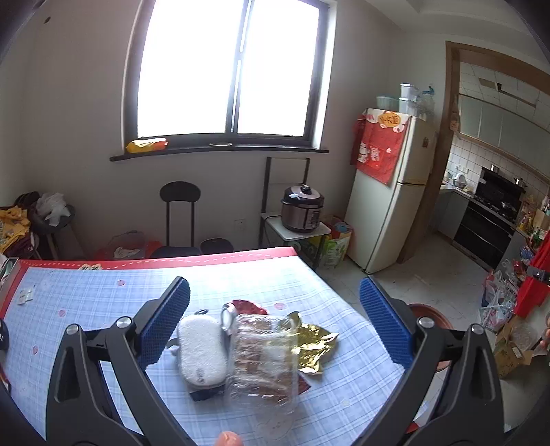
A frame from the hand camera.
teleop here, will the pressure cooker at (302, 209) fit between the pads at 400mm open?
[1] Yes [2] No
[1] Yes
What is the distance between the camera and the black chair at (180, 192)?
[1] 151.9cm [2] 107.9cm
[2] 107.9cm
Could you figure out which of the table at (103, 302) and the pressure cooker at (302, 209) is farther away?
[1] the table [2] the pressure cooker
[2] the pressure cooker
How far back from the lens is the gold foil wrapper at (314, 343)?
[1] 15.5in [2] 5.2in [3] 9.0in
[1] 15.5in
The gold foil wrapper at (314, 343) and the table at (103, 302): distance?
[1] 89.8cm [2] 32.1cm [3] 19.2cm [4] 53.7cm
[4] 53.7cm
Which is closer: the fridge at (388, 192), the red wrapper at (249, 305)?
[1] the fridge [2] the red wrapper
[2] the red wrapper
